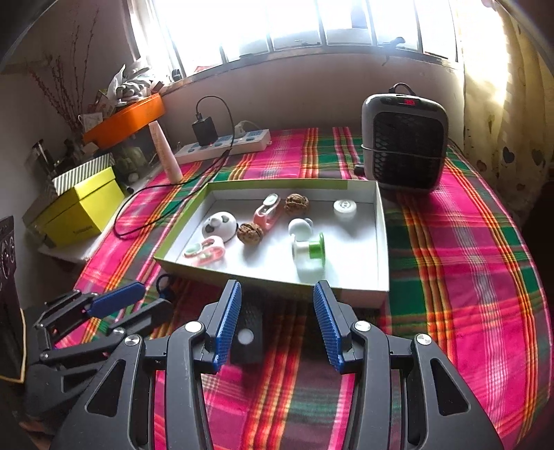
### I'm about to grab the brown wrinkled walnut at x=249, y=233. How wide is it (centimetres)? Leave out the unit.
3.0

### dist the small grey heater at x=404, y=130 to the shallow green-and-white box at x=355, y=269 (centimetres)? Leave out the unit.
17.3

